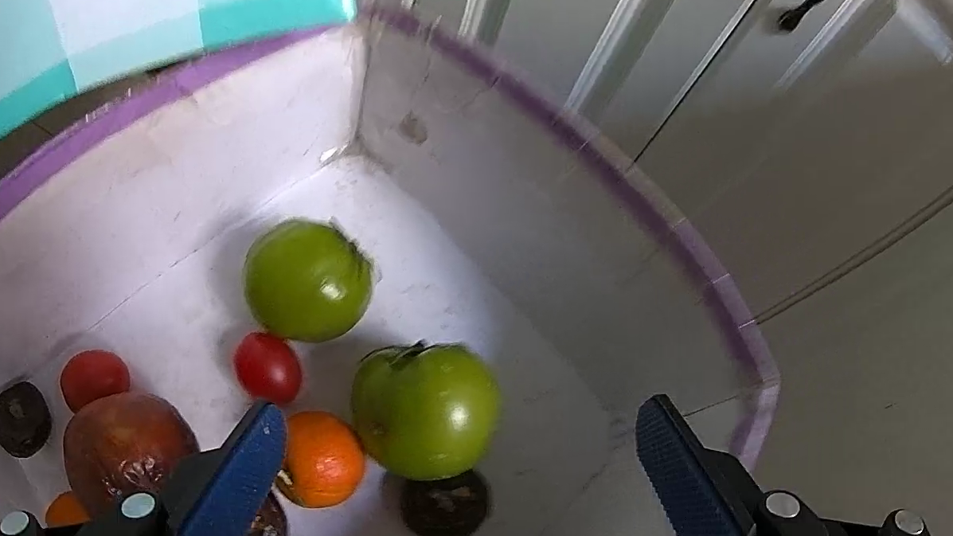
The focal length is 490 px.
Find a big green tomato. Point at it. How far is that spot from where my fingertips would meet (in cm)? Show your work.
Where the fingertips would meet: at (467, 410), depth ≈ 12.9 cm
Big green tomato: at (423, 405), depth ≈ 17.3 cm
Ahead = object depth - fingertip depth = 17.3 - 12.9 = 4.4 cm
Right of the fingertips ≈ -1.6 cm
Down from the fingertips ≈ 1.1 cm
Straight-line distance = √(ahead² + right² + down²) = √(4.4² + (-1.6)² + 1.1²) = 4.8 cm
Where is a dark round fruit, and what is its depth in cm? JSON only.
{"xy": [441, 510], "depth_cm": 19.3}
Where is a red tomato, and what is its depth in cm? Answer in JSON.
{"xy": [268, 369], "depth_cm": 19.9}
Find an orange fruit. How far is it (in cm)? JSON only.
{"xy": [322, 474], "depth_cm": 17.6}
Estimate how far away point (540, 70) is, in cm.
39.8
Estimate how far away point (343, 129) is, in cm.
25.1
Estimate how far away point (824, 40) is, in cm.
22.1
